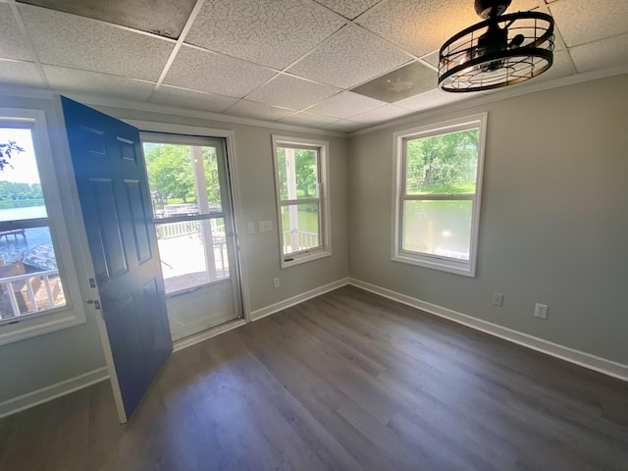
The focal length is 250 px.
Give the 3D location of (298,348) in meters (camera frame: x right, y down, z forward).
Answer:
(-0.15, 1.11, 2.40)

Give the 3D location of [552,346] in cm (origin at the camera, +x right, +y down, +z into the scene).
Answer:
(209, 97, 215)

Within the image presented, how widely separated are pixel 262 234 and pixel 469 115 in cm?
250

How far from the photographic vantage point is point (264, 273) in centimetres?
304

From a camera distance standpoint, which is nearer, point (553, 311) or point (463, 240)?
point (553, 311)

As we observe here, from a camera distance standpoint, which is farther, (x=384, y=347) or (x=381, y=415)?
(x=384, y=347)

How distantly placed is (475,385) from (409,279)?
1409 millimetres

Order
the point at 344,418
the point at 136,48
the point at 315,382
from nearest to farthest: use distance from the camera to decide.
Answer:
the point at 136,48, the point at 344,418, the point at 315,382

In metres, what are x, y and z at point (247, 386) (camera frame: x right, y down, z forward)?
(-0.53, 1.20, 1.96)

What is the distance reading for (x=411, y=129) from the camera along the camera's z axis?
287 cm

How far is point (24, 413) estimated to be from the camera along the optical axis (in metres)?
1.78

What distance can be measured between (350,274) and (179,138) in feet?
9.65

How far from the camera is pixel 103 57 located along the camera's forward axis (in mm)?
1362

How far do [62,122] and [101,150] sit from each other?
287 millimetres

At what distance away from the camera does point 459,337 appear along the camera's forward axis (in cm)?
247

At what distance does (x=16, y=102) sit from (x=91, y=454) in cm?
233

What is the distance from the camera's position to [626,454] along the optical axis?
1352 millimetres

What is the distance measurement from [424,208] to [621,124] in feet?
5.15

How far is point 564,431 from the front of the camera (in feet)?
4.91

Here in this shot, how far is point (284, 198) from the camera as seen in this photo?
3.22 metres

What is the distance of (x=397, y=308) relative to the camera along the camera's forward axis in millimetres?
3115

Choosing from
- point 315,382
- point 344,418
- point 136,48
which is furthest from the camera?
point 315,382

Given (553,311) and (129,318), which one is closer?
(129,318)
